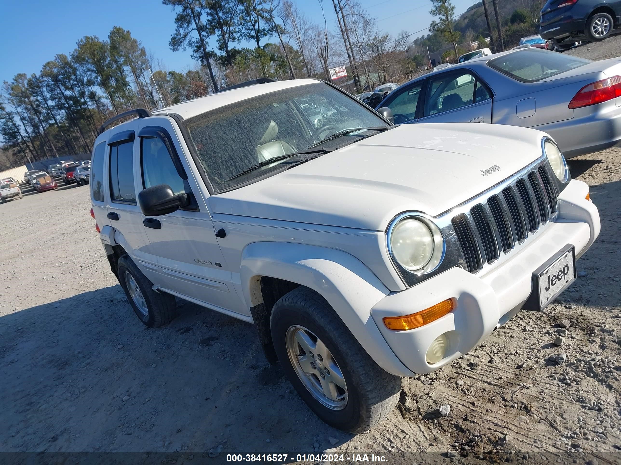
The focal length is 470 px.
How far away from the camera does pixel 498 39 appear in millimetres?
34188

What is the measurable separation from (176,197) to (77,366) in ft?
8.52

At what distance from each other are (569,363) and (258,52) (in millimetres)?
39003

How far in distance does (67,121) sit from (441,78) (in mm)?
66515

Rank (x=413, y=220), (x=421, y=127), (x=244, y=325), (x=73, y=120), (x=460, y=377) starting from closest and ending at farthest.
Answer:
(x=413, y=220) → (x=460, y=377) → (x=421, y=127) → (x=244, y=325) → (x=73, y=120)

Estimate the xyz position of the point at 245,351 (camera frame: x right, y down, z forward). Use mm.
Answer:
(-560, 1031, 4020)

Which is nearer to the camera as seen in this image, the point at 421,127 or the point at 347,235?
the point at 347,235

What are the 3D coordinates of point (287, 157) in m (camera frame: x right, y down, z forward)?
(-0.16, -0.53, 3.30)

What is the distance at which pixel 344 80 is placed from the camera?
4544cm

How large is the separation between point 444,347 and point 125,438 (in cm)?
237

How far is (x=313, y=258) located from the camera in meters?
2.36

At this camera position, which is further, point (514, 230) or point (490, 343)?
point (490, 343)

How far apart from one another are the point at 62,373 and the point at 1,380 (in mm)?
750

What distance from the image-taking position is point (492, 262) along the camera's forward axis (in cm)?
246

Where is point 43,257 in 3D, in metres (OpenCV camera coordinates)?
(-6.12, 0.57, 10.68)

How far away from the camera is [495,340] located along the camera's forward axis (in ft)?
10.7

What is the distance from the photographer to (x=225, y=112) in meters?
3.55

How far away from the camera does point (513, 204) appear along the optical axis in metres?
2.63

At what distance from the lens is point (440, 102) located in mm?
6328

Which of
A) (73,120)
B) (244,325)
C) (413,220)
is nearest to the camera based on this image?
(413,220)

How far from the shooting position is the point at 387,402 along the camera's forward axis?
8.23 ft

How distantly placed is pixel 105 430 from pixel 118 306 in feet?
9.40

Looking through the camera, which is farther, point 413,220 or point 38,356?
point 38,356
